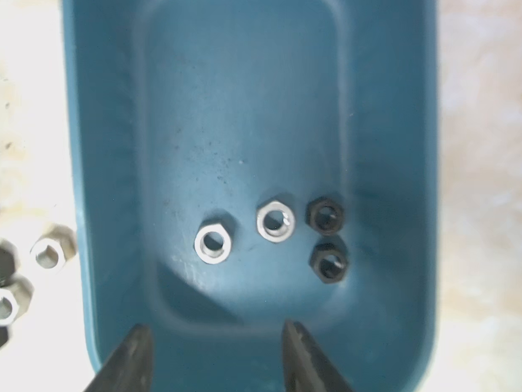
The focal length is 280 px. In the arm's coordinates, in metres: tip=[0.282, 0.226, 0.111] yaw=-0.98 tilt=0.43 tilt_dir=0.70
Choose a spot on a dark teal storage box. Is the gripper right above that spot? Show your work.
Dark teal storage box: pixel (235, 72)
Spot straight below the gripper: (227, 245)
Offset right in the image ≈ 0.004 m
Offset up in the image ≈ 0.105 m
Image right, in the arm's axes = (cos(yaw), sin(yaw)) = (cos(-0.98), sin(-0.98)) = (0.557, -0.830)
Image up, in the arm's axes = (-sin(yaw), cos(yaw)) = (0.830, 0.557)
Move = offset right × image right + offset up × image up = 0.004 × (0.557, -0.830) + 0.105 × (0.830, 0.557) = (0.089, 0.055) m
Goal = tip + move = (0.282, 0.226) + (0.089, 0.055) = (0.371, 0.281) m
Distance to move = √(0.089² + 0.055²) = 0.105 m
Lined up (within 0.02 m)? 0.105 ≥ 0.02, so no
